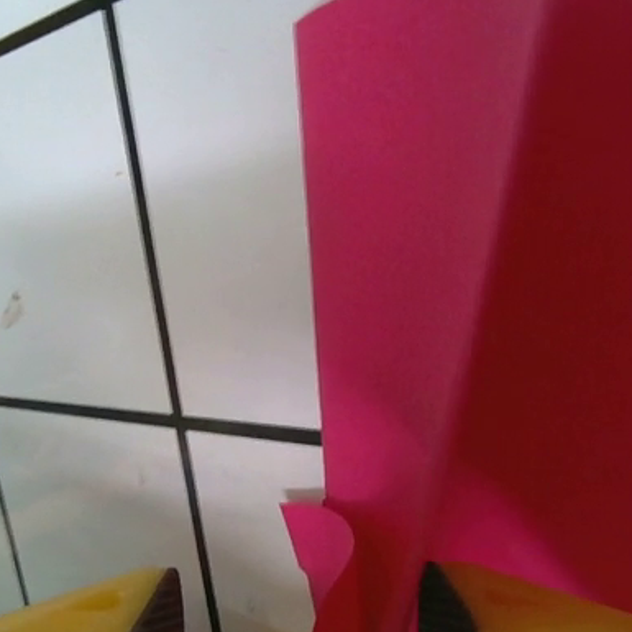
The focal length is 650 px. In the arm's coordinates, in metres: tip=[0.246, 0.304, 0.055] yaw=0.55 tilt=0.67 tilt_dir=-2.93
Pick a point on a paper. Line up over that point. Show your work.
Paper: pixel (550, 286)
Going straight down, the gripper lands at: (422, 494)
Offset right in the picture: about 0.021 m
Offset up in the picture: about 0.041 m
Picture right, in the arm's axes = (cos(yaw), sin(yaw)) = (cos(0.55), sin(0.55)) = (0.853, 0.523)
Picture up, in the arm's axes = (-sin(yaw), cos(yaw)) = (-0.523, 0.853)
Move = offset right * picture right + offset up * picture up = 0.021 * (0.853, 0.523) + 0.041 * (-0.523, 0.853) = (-0.004, 0.046) m
New position = tip + move = (0.246, 0.304) + (-0.004, 0.046) = (0.242, 0.350) m
Length of the move = sqrt((-0.004)^2 + 0.046^2) = 0.046 m
Lined up before the move (within 0.02 m)? 0.046 >= 0.02, so no
